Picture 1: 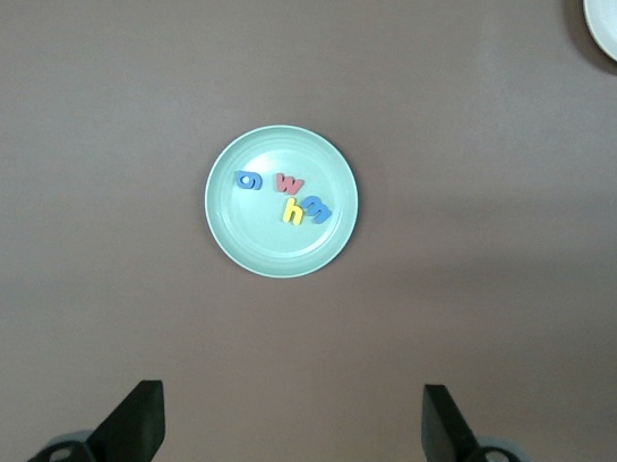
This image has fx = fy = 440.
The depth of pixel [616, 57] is 556 mm.
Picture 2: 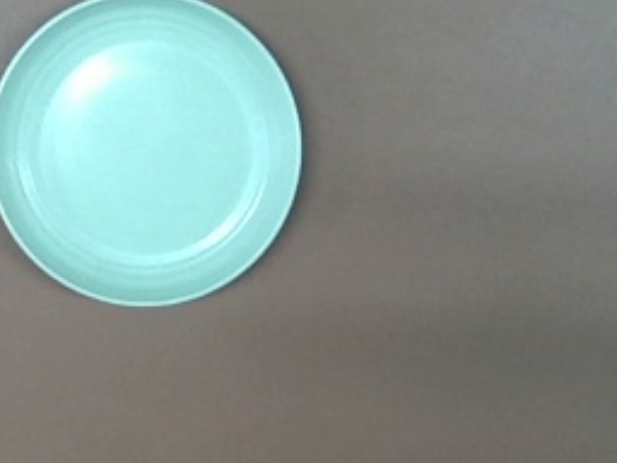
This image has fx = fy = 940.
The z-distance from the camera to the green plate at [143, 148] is 604 mm.
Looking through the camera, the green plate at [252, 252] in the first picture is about 601 mm away.
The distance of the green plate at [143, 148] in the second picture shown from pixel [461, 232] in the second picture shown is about 219 mm.
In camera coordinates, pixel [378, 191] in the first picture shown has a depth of 597 mm.
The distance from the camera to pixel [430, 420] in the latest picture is 667 mm.
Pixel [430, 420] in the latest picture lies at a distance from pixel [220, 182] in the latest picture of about 223 mm.
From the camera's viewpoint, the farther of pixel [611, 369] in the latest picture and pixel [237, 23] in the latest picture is pixel [611, 369] in the latest picture.
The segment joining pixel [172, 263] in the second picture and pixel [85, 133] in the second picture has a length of 102 mm.
